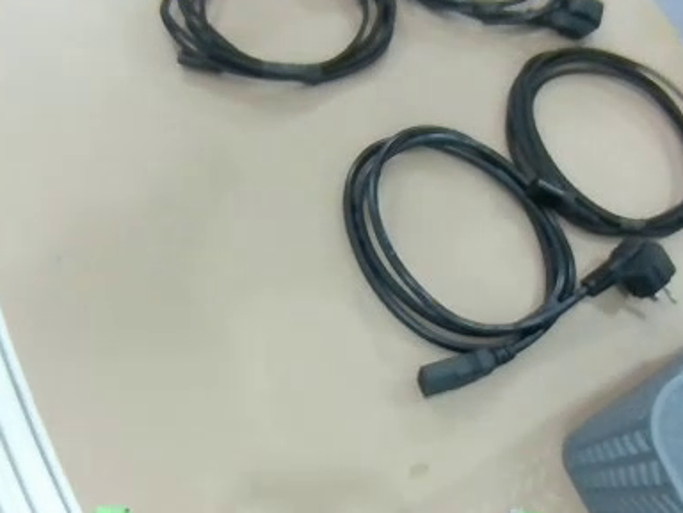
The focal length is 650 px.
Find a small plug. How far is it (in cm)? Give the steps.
Location: (637, 266)
Edges: (628, 239), (628, 293)
Apparent size = 293 − 239 = 54 px
Real size ≈ 3.6 cm
Depth = focal length × real size ÷ apparent size = 650 × 3.6 ÷ 54 = 43.3 cm
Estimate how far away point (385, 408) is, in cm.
38.9
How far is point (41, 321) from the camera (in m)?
0.372
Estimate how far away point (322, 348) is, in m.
0.392
